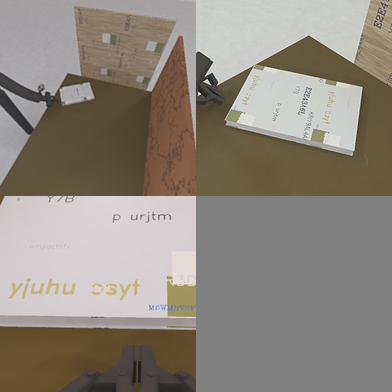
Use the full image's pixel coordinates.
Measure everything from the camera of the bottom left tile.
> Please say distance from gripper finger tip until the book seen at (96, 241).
About 3.7 inches.
